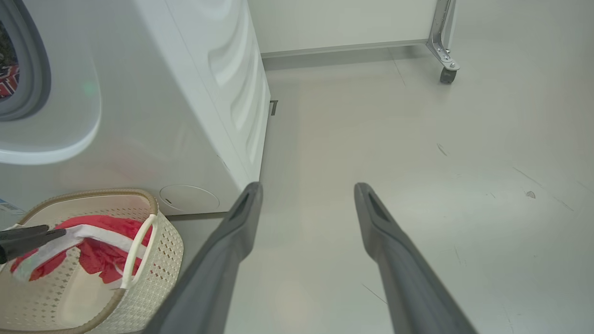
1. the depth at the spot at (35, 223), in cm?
38.5 centimetres
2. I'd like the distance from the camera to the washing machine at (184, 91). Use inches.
10.1 inches
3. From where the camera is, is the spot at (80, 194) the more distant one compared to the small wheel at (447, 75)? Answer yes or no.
No
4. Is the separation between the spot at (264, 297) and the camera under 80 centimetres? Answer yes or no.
Yes
